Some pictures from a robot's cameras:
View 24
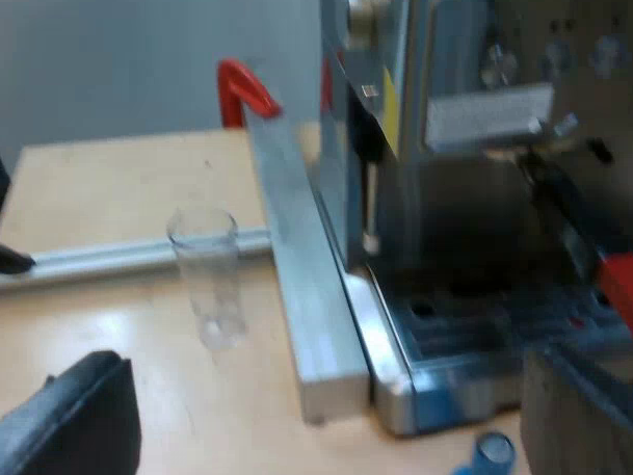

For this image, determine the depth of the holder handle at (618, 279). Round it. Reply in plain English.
Relative to the camera, the holder handle at (618, 279) sits at a depth of 13 inches.
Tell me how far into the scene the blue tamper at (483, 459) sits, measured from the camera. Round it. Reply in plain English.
The estimated depth of the blue tamper at (483, 459) from the camera is 15 inches.
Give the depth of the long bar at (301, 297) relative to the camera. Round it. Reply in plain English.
The long bar at (301, 297) appears at a camera distance of 20 inches.
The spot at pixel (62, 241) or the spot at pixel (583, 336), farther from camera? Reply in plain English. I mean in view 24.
Of the spot at pixel (62, 241) and the spot at pixel (583, 336), the one sitting further away is the spot at pixel (62, 241).
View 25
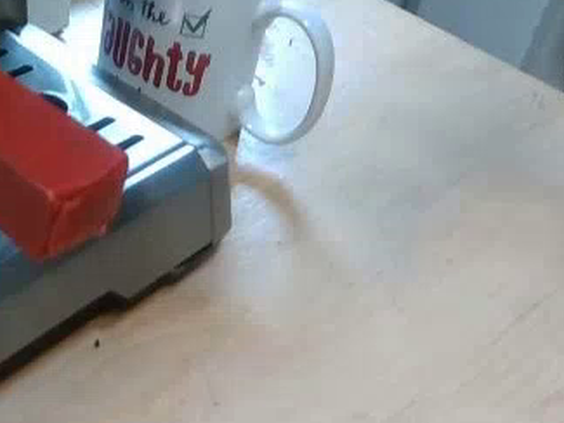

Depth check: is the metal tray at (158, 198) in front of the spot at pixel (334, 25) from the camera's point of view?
Yes
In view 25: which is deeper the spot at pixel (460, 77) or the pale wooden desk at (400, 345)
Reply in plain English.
Of the spot at pixel (460, 77) and the pale wooden desk at (400, 345), the one sitting further away is the spot at pixel (460, 77).
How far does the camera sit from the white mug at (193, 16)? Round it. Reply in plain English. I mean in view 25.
In camera coordinates, the white mug at (193, 16) has a depth of 19 inches.
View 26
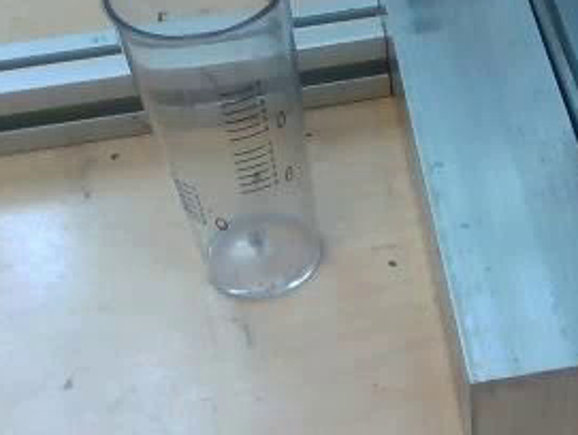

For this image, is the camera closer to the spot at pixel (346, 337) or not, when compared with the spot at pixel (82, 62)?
Yes
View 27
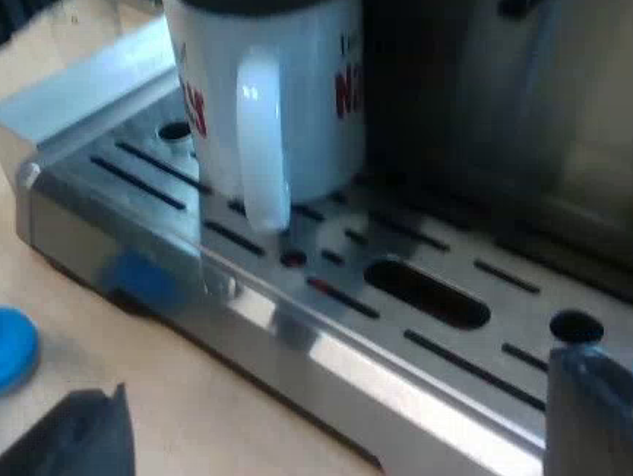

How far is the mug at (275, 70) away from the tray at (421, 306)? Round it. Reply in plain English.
The segment joining the mug at (275, 70) and the tray at (421, 306) has a length of 4 inches.
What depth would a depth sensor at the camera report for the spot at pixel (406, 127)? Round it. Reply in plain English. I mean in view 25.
Measured from the camera, the spot at pixel (406, 127) is 24 inches away.
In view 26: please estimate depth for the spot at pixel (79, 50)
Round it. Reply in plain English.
The distance between the lens and the spot at pixel (79, 50) is 20 inches.
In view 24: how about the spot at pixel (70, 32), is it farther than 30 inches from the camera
Yes
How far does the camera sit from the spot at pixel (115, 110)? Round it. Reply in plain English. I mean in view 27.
From the lens, the spot at pixel (115, 110) is about 19 inches away.
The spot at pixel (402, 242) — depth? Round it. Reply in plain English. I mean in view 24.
The spot at pixel (402, 242) has a depth from the camera of 21 inches.
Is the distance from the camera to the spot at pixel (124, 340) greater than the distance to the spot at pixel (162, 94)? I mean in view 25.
No
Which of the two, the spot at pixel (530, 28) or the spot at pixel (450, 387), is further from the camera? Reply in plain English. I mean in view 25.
Between the spot at pixel (530, 28) and the spot at pixel (450, 387), the greater distance from the camera belongs to the spot at pixel (530, 28).
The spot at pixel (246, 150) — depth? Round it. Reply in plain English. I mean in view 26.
From where the picture was taken, the spot at pixel (246, 150) is about 15 inches away.
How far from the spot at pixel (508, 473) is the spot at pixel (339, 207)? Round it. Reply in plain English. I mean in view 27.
The spot at pixel (508, 473) lies at a distance from the spot at pixel (339, 207) of about 6 inches.
